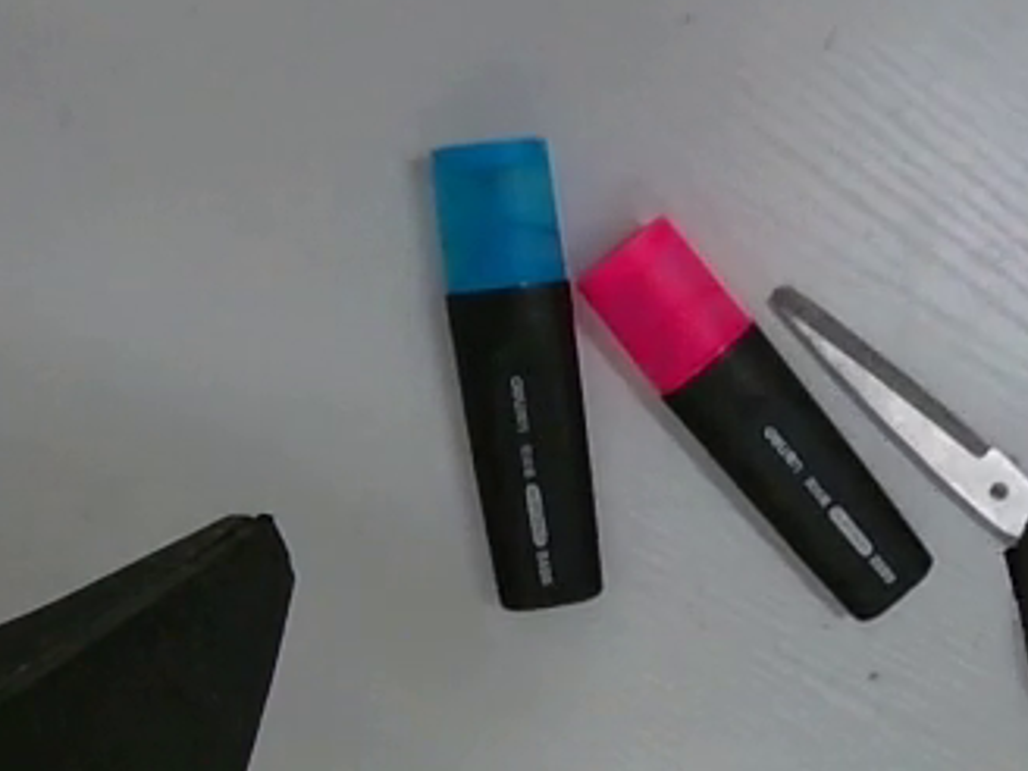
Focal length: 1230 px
Not the length, the width: how wide is the blue-capped black marker at (x=493, y=186)? 2.6 centimetres
From end to end, how long is the pink-capped marker at (x=662, y=302)? 10.3 centimetres
Give your best guess for how wide the pink-capped marker at (x=662, y=302) is. 2.5 centimetres
Estimate the actual length of the blue-capped black marker at (x=493, y=186). 10.2 centimetres
Quick one: depth of the black-handled scissors? 29.3 centimetres
